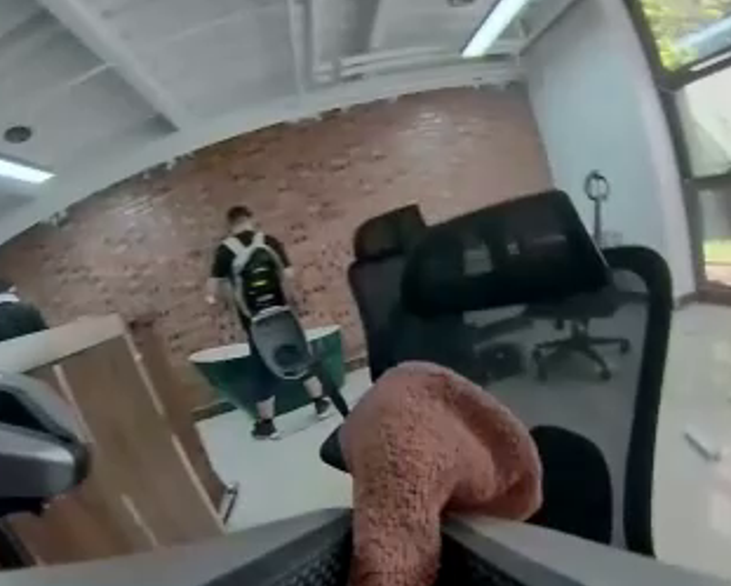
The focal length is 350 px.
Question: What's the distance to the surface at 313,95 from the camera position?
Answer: About 3.27 metres

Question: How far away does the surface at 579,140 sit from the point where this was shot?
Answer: About 3.03 metres

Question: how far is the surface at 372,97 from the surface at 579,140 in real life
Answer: About 2.08 metres

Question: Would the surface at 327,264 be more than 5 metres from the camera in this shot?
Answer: No

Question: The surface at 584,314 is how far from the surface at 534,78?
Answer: About 4.05 metres

